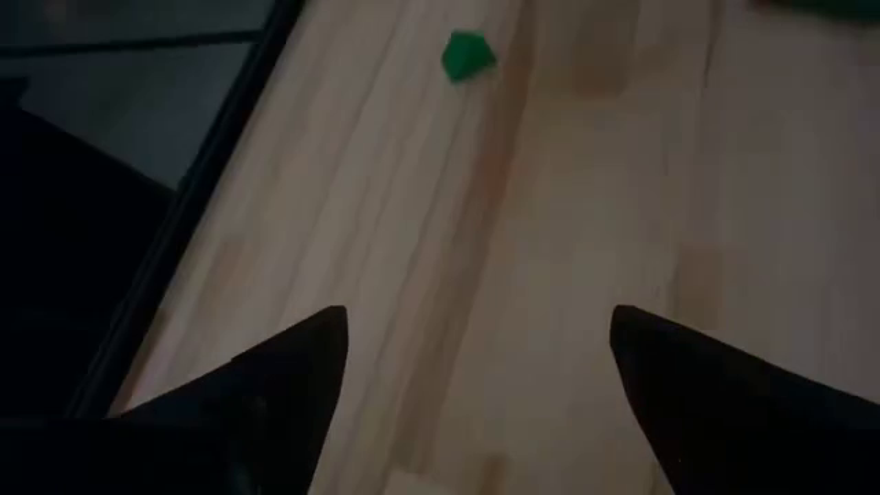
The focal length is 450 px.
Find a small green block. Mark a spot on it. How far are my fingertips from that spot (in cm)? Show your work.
Where the fingertips would meet: pixel (484, 329), depth ≈ 11.0 cm
Small green block: pixel (469, 55), depth ≈ 35.1 cm
Ahead = object depth − fingertip depth = 35.1 − 11.0 = 24.1 cm
Right of the fingertips ≈ 1.1 cm
Down from the fingertips ≈ -17.4 cm
Straight-line distance = √(ahead² + right² + down²) = √(24.1² + 1.1² + (-17.4)²) = 29.7 cm
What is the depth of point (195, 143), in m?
1.909
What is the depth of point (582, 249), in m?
0.271
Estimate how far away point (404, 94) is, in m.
0.374
